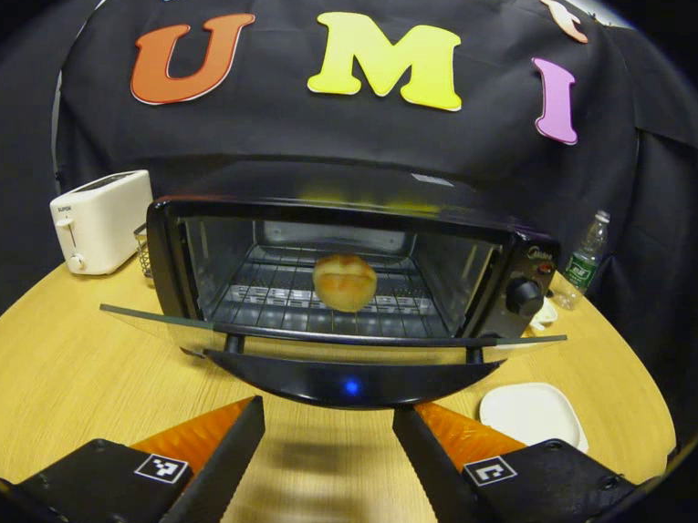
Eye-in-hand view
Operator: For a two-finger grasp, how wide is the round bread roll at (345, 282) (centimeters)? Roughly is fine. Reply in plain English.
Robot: The real width of the round bread roll at (345, 282) is roughly 6 cm.
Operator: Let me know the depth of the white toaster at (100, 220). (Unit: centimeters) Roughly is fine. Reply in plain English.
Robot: The white toaster at (100, 220) has a depth from the camera of 33 cm.
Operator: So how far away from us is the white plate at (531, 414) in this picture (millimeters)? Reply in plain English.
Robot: The white plate at (531, 414) has a depth from the camera of 215 mm.
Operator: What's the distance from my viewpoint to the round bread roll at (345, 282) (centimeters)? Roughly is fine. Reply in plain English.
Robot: The round bread roll at (345, 282) has a depth from the camera of 27 cm.
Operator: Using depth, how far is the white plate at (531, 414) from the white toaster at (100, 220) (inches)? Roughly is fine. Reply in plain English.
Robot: The straight-line distance between the white plate at (531, 414) and the white toaster at (100, 220) is 24 in.
